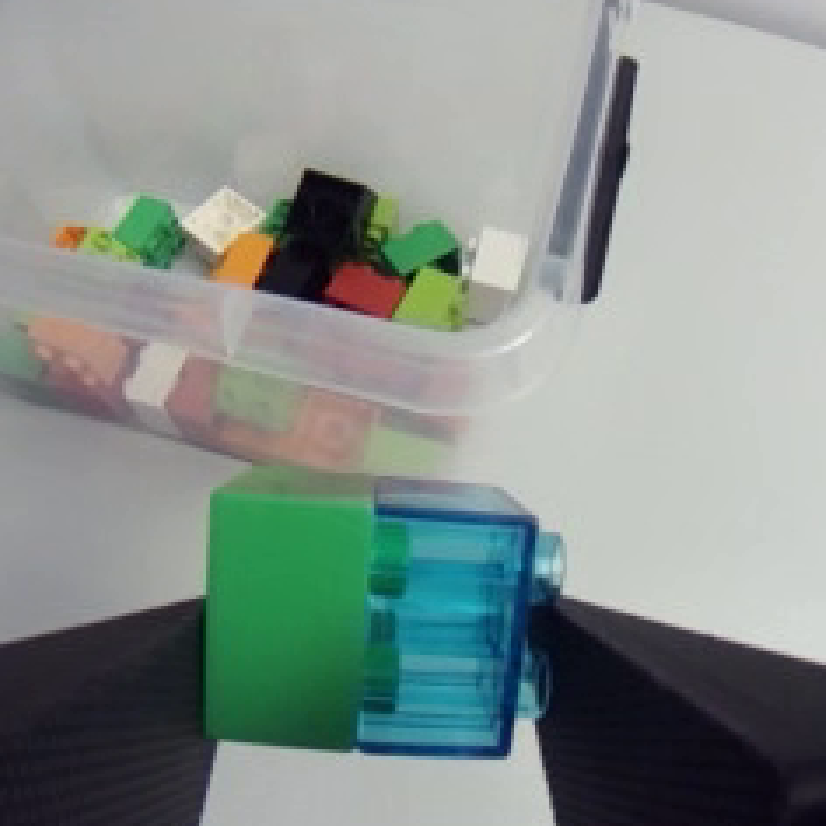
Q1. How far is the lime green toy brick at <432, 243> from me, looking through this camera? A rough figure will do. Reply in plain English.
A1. Approximately 356 mm.

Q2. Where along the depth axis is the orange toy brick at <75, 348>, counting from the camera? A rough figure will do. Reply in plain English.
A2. Approximately 307 mm.

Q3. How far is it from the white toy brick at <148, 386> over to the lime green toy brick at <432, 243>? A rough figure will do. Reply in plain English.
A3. Straight line: 141 mm.

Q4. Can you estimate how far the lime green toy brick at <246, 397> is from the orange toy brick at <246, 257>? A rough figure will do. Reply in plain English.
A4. Looks like 79 mm.

